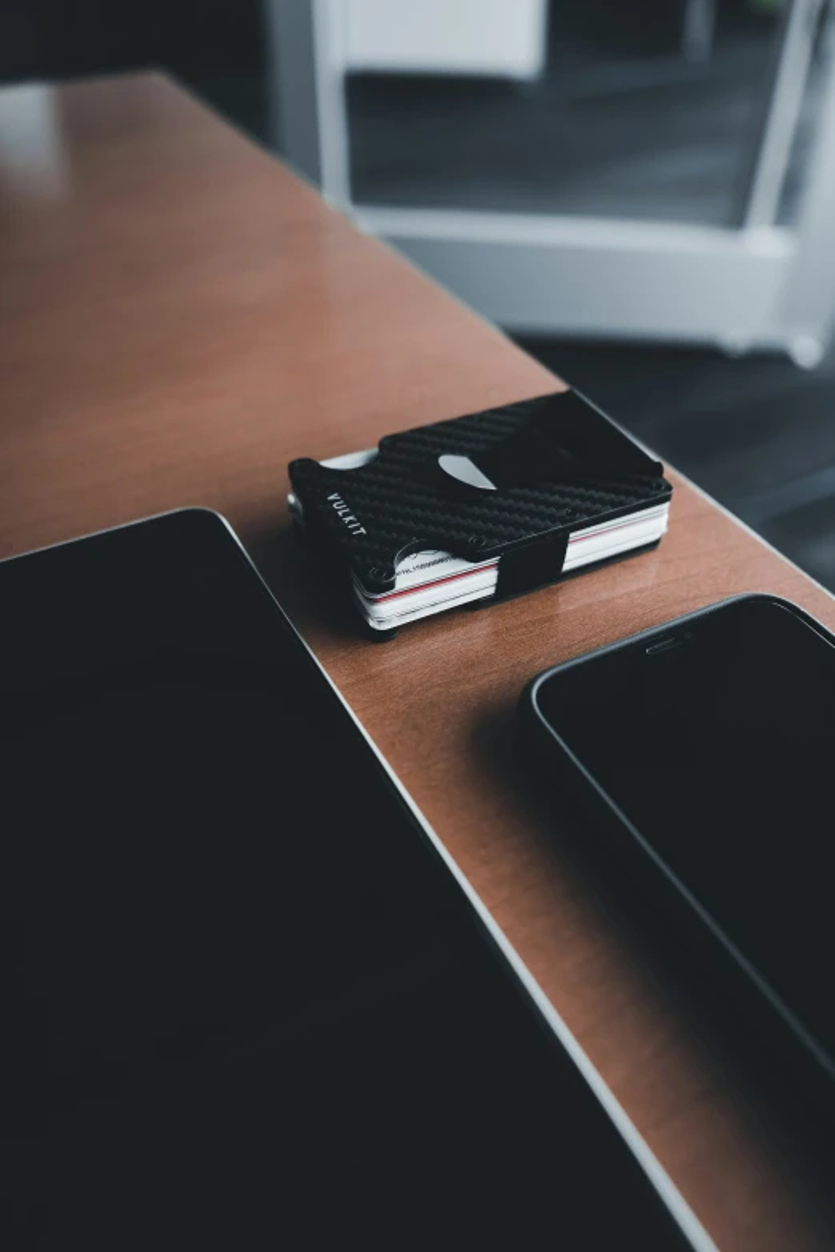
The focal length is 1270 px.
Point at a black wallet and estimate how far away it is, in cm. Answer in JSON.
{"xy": [482, 506], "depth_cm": 30.1}
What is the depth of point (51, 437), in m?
0.372
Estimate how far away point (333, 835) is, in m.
0.256
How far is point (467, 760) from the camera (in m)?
0.278
